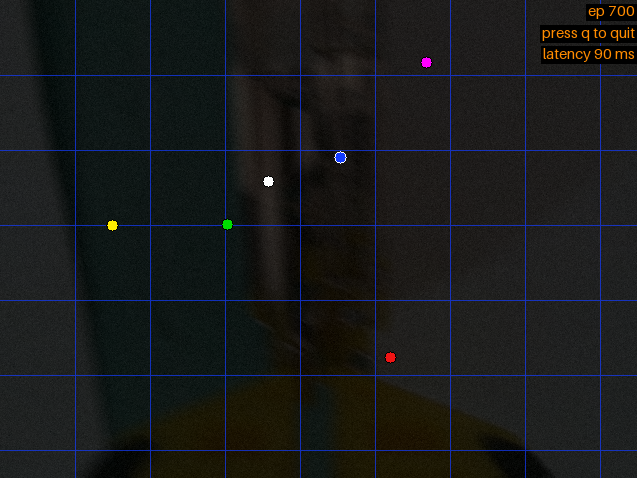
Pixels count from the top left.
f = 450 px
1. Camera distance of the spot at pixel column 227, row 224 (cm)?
I'd estimate 10.1 cm.
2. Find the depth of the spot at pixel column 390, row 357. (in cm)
It's roughly 10.2 cm from the lens.
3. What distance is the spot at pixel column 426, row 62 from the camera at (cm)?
I'd estimate 9.0 cm.
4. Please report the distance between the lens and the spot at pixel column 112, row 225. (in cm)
Approximately 10.3 cm.
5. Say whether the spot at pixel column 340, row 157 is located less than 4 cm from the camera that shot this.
no
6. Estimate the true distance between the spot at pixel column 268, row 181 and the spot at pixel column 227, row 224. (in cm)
That's roughly 1.8 cm.
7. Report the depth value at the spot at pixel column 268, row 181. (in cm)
Roughly 8.9 cm.
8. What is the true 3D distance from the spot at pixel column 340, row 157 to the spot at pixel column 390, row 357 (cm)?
They're about 4.6 cm apart.
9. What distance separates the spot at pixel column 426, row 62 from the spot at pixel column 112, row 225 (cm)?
I get 7.8 cm.
